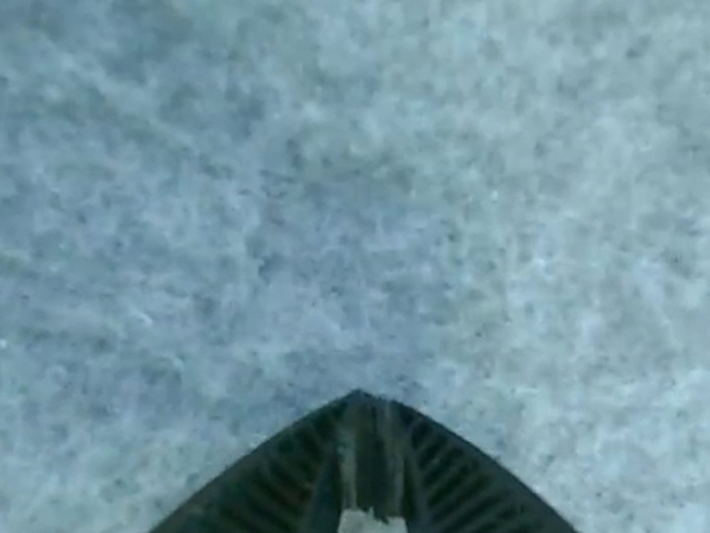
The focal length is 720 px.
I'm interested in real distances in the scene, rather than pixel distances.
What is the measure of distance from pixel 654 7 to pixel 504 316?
0.050 m

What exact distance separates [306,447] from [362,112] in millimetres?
49

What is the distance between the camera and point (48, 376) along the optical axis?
0.382ft

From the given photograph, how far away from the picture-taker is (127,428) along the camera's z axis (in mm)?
117

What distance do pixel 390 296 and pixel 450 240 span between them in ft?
0.041

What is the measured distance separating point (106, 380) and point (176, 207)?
0.097 ft

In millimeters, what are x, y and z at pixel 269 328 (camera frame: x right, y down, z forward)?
(-13, 10, 113)

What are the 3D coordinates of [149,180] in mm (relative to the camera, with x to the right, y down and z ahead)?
(-30, -13, 110)

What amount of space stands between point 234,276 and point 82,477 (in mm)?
41

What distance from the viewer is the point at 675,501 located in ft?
0.374

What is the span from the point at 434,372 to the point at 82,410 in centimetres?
5.5

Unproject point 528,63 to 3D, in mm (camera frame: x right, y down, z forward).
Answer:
(25, -29, 103)

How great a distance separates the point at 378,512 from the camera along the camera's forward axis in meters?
0.108

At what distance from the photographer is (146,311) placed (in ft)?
0.373

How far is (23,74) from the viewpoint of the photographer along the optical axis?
108 millimetres

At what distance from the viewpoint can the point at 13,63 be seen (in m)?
0.108

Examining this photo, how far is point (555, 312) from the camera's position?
0.110 m

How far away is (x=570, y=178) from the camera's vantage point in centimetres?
10.5
